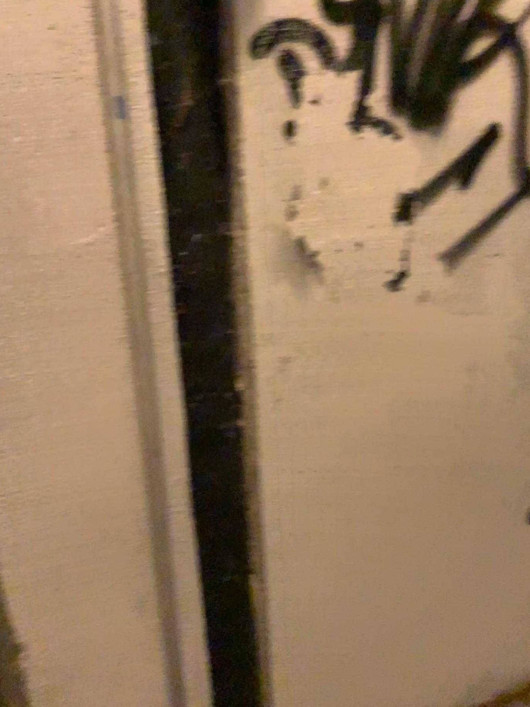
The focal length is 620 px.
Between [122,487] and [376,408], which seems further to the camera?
[376,408]

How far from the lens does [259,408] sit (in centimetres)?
107

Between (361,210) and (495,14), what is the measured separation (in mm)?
400

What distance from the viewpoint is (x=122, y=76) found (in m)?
0.82

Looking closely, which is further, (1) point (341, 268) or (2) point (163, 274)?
(1) point (341, 268)

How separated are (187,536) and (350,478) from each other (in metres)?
0.32

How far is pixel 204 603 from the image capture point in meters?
1.18

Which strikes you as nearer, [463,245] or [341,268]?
[341,268]

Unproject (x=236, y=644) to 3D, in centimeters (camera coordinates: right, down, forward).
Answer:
(-6, 57, 122)

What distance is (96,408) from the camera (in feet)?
3.08

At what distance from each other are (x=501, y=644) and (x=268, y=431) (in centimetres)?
98

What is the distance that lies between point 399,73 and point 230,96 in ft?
1.00

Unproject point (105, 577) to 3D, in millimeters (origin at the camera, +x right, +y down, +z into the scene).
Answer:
(-261, 366, 1023)

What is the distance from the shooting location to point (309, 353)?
3.51 ft

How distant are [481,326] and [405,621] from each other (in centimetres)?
69

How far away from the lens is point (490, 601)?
1522 millimetres

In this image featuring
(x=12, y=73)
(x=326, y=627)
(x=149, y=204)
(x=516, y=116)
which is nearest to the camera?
(x=12, y=73)

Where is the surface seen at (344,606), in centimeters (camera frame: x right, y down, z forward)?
(16, 52, 130)

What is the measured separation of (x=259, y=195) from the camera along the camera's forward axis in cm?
95

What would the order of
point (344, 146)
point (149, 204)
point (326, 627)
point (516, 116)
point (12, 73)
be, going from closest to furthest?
point (12, 73) < point (149, 204) < point (344, 146) < point (516, 116) < point (326, 627)

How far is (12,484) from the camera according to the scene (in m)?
0.92

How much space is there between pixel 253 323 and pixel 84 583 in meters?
0.50

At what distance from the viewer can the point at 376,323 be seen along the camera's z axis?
1.11 meters
